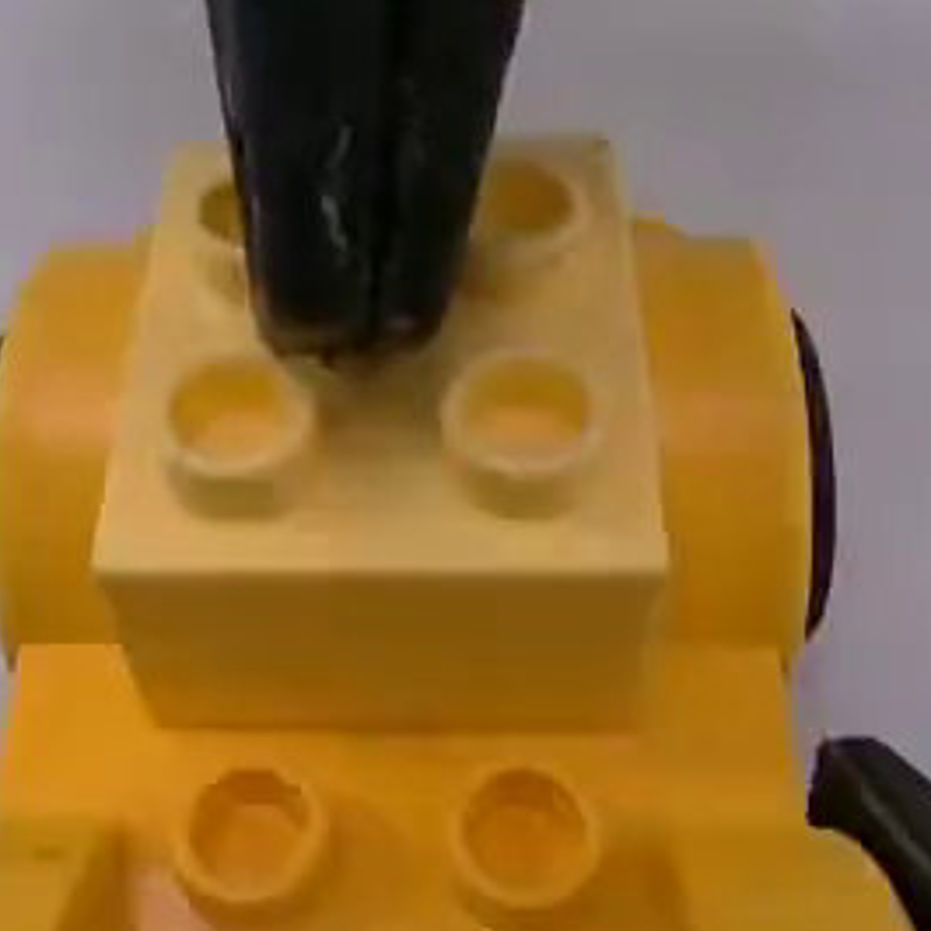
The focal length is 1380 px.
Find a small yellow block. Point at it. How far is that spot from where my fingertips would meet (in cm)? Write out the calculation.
Where the fingertips would meet: at (399, 827), depth ≈ 9.5 cm
Small yellow block: at (421, 537), depth ≈ 7.5 cm
Forward = object depth − fingertip depth = 7.5 − 9.5 = -2.0 cm
Right of the fingertips ≈ 0.1 cm
Down from the fingertips ≈ -2.3 cm
Straight-line distance = √(forward² + right² + down²) = √((-2.0)² + 0.1² + (-2.3)²) = 3.0 cm
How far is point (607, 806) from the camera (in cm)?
8.1
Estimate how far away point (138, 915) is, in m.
0.077
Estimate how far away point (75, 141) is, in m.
0.159
